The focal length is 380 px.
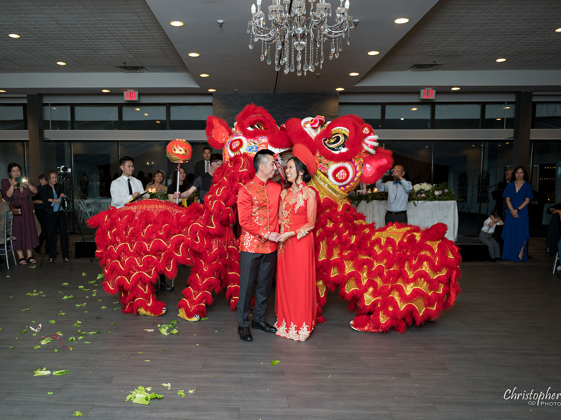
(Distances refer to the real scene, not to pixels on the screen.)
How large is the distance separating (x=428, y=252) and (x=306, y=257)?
1006 mm

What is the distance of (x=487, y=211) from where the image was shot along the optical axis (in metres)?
9.29

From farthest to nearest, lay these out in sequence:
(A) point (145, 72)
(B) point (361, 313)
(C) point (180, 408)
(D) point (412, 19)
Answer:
(A) point (145, 72) > (D) point (412, 19) > (B) point (361, 313) > (C) point (180, 408)

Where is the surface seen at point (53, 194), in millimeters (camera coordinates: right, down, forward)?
(-3748, -261, 6269)

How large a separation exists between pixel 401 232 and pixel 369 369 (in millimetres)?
1200

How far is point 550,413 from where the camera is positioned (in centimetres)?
217

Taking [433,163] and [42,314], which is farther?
[433,163]

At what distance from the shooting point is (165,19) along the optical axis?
4782 mm

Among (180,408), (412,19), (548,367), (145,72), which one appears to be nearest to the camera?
(180,408)

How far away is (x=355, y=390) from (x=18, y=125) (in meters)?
10.2

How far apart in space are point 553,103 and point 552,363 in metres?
8.44

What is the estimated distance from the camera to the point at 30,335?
10.6 ft

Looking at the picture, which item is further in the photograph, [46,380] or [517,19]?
[517,19]

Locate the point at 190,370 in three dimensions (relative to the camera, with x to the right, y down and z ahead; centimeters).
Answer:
(-63, 112, 264)

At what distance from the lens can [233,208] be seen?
3454 mm

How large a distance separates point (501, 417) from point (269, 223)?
1.94m

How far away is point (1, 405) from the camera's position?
2.21 metres

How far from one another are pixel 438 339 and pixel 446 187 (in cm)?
447

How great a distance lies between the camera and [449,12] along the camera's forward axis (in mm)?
5071

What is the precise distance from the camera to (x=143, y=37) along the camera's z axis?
6015 mm

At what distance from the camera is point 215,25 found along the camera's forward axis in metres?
4.95

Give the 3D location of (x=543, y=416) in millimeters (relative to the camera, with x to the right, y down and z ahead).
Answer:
(1493, 1175, 2148)

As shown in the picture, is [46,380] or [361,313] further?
[361,313]
